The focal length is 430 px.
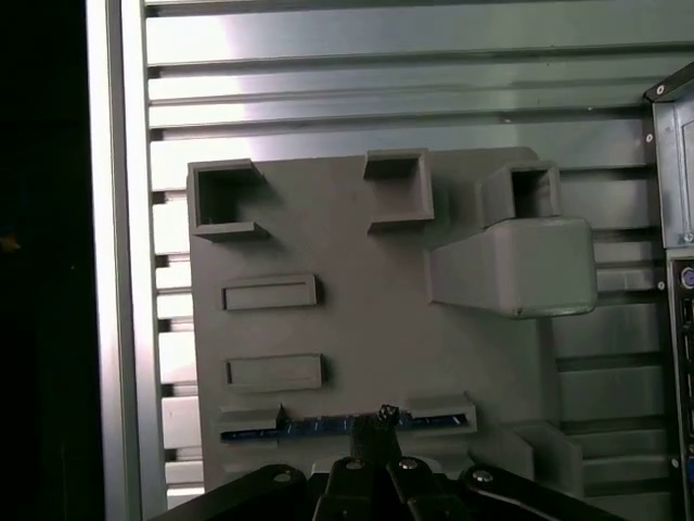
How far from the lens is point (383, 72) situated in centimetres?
27.1

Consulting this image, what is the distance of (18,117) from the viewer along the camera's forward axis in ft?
3.463

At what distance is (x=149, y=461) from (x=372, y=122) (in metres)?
0.251

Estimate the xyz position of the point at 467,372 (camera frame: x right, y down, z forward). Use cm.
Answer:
(7.4, 6.5, 26.0)

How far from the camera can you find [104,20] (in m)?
0.268

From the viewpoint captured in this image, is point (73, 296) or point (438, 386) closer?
point (438, 386)

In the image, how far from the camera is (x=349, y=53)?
271 millimetres

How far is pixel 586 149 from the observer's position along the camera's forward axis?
0.273m

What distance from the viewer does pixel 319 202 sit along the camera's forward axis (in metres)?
0.261

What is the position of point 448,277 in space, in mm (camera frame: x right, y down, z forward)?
(49, 5, 204)

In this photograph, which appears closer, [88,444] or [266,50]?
[266,50]

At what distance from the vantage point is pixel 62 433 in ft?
3.442

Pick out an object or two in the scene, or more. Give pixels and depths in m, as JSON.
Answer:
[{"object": "table", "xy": [380, 109], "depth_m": 0.270}, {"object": "tray", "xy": [358, 315], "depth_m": 0.259}, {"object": "long dark memory stick", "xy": [305, 429], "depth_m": 0.241}]

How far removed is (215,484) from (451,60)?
0.985 ft

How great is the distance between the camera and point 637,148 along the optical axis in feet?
0.898

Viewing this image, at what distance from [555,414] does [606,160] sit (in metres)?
0.164

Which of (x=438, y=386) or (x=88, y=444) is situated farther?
(x=88, y=444)

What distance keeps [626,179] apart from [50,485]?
1327mm
